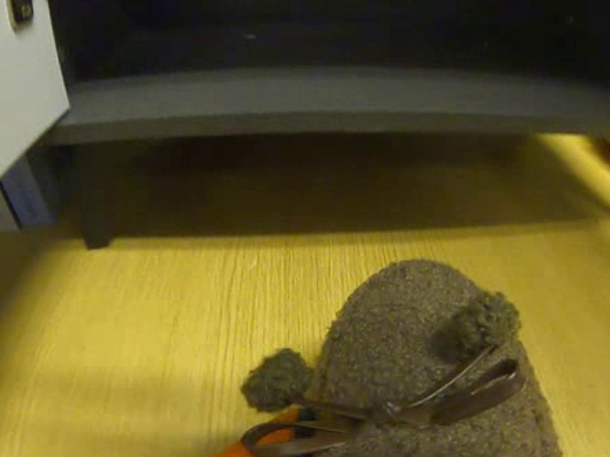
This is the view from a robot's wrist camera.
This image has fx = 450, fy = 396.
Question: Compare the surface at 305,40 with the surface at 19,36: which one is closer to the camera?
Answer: surface at 19,36

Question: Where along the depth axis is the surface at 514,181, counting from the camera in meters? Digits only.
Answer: 0.391

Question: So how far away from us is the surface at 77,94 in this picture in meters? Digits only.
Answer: 0.268

